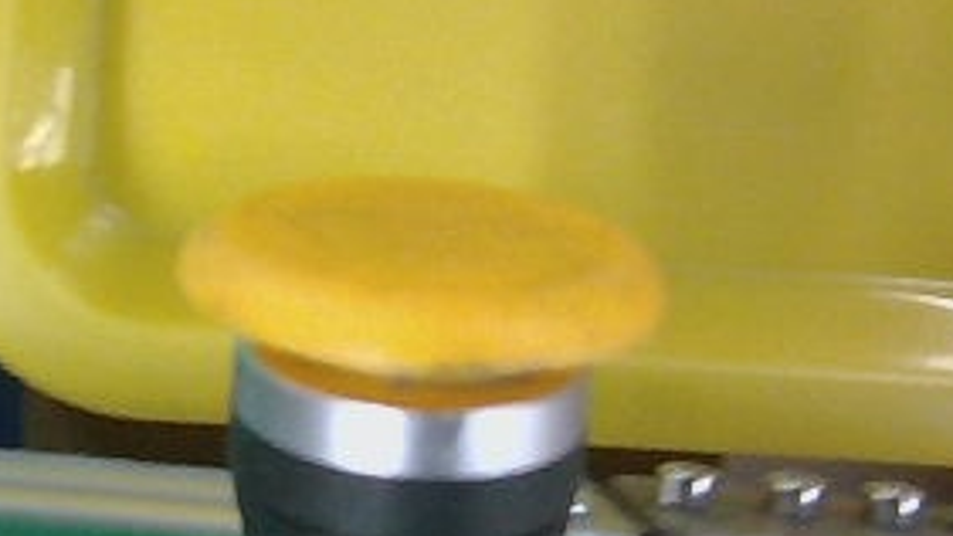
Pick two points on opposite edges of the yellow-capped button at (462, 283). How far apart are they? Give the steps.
Actual size ≈ 4.0 cm
Edges: (181, 262), (658, 299)
Apparent size = √((658 - 181)² + (299 - 262)²) = 478 px
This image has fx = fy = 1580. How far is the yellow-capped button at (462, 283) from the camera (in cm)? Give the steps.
Depth = focal length × actual size / apparent size = 1580 × 4.0 / 478 = 13.2 cm
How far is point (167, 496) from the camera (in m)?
0.20
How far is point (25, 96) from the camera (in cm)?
22.7
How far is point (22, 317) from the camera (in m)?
0.23
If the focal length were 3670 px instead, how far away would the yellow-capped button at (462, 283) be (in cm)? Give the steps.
Depth = focal length × actual size / apparent size = 3670 × 4.0 / 478 = 30.7 cm
